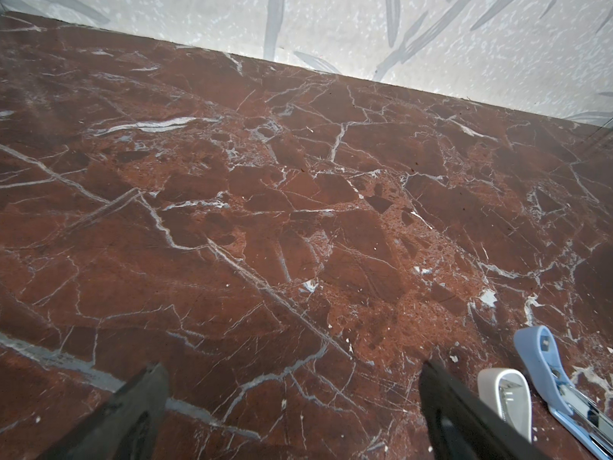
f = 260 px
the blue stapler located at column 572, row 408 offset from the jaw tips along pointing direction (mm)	48
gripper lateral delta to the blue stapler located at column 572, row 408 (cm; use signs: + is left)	-20
